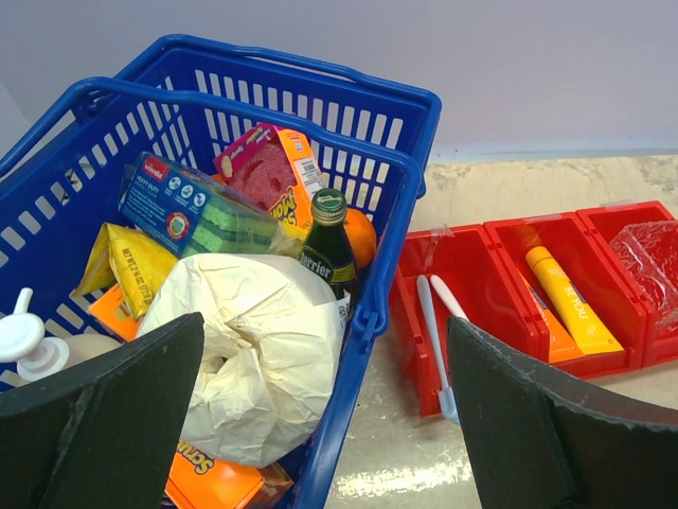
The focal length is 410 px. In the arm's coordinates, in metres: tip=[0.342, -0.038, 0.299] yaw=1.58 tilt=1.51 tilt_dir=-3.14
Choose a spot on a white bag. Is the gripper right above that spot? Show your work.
White bag: pixel (273, 322)
Where the gripper would land: (322, 404)
Error right in the image ~ -0.026 m
Error up in the image ~ 0.034 m
Image right, in the arm's axes = (cos(yaw), sin(yaw)) = (cos(1.58), sin(1.58)) = (-0.009, 1.000)
Image up, in the arm's axes = (-sin(yaw), cos(yaw)) = (-1.000, -0.009)
Move = error right * image right + error up * image up = -0.026 * (-0.009, 1.000) + 0.034 * (-1.000, -0.009) = (-0.034, -0.026) m
New position = tip + move = (0.342, -0.038) + (-0.034, -0.026) = (0.308, -0.064) m
Distance to move = sqrt((-0.034)**2 + (-0.026)**2) = 0.043 m
Lined up (within 0.02 m)? 0.043 >= 0.02, so no
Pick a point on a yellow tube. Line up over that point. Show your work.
Yellow tube: pixel (589, 333)
Where the gripper would land: (322, 404)
Error right in the image ~ 0.276 m
Error up in the image ~ 0.126 m
Image right, in the arm's axes = (cos(yaw), sin(yaw)) = (cos(1.58), sin(1.58)) = (-0.009, 1.000)
Image up, in the arm's axes = (-sin(yaw), cos(yaw)) = (-1.000, -0.009)
Move = error right * image right + error up * image up = 0.276 * (-0.009, 1.000) + 0.126 * (-1.000, -0.009) = (-0.128, 0.275) m
New position = tip + move = (0.342, -0.038) + (-0.128, 0.275) = (0.214, 0.237) m
Distance to move = sqrt((-0.128)**2 + 0.275**2) = 0.303 m
Already lined up (within 0.02 m)? 0.303 >= 0.02, so no
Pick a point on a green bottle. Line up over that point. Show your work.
Green bottle: pixel (325, 255)
Where the gripper would land: (322, 404)
Error right in the image ~ -0.001 m
Error up in the image ~ 0.143 m
Image right, in the arm's axes = (cos(yaw), sin(yaw)) = (cos(1.58), sin(1.58)) = (-0.009, 1.000)
Image up, in the arm's axes = (-sin(yaw), cos(yaw)) = (-1.000, -0.009)
Move = error right * image right + error up * image up = -0.001 * (-0.009, 1.000) + 0.143 * (-1.000, -0.009) = (-0.143, -0.002) m
New position = tip + move = (0.342, -0.038) + (-0.143, -0.002) = (0.199, -0.040) m
Distance to move = sqrt((-0.143)**2 + (-0.002)**2) = 0.143 m
Already lined up (within 0.02 m)? 0.143 >= 0.02, so no
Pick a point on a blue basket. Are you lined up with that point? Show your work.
Blue basket: pixel (57, 195)
Where the gripper would land: (322, 404)
Error right in the image ~ -0.220 m
Error up in the image ~ 0.175 m
Image right, in the arm's axes = (cos(yaw), sin(yaw)) = (cos(1.58), sin(1.58)) = (-0.009, 1.000)
Image up, in the arm's axes = (-sin(yaw), cos(yaw)) = (-1.000, -0.009)
Move = error right * image right + error up * image up = -0.220 * (-0.009, 1.000) + 0.175 * (-1.000, -0.009) = (-0.173, -0.222) m
New position = tip + move = (0.342, -0.038) + (-0.173, -0.222) = (0.169, -0.260) m
Distance to move = sqrt((-0.173)**2 + (-0.222)**2) = 0.281 m
Lined up (within 0.02 m)? 0.281 >= 0.02, so no
